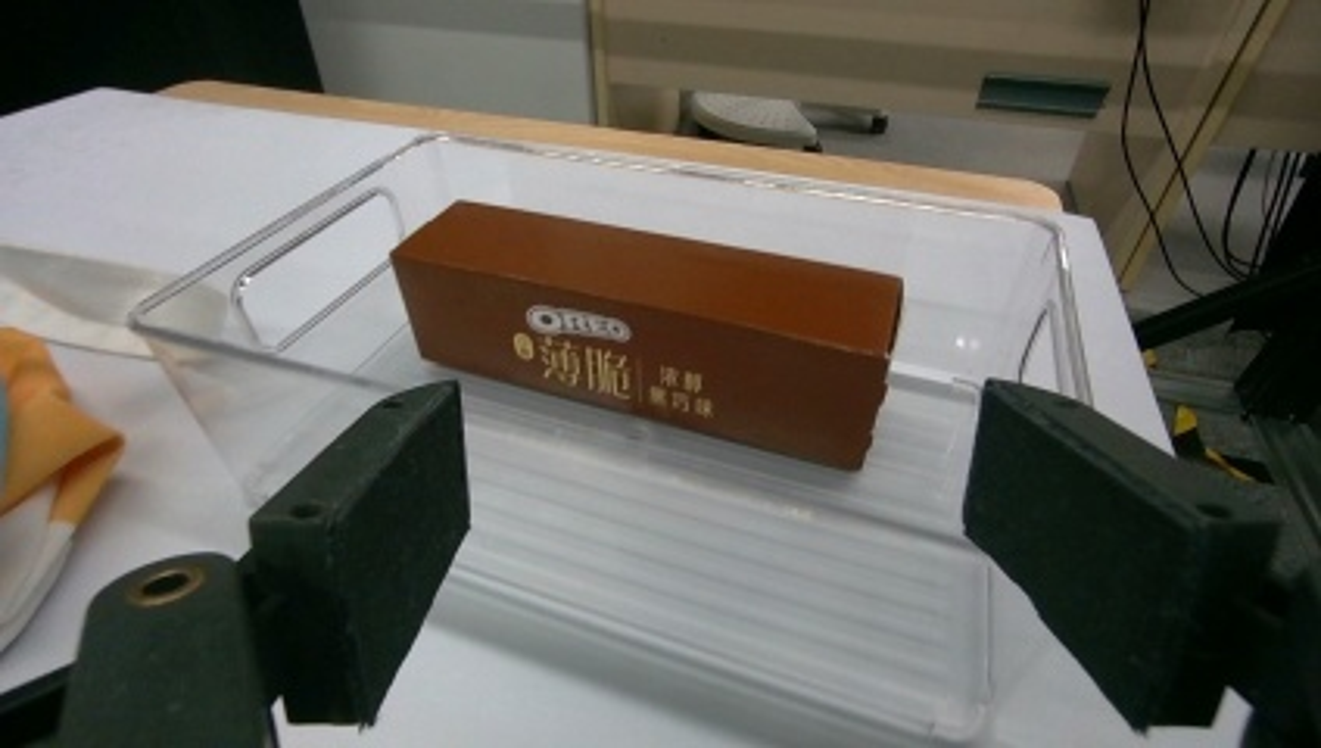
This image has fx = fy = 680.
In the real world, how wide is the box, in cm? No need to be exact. 7
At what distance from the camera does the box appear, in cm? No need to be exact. 23
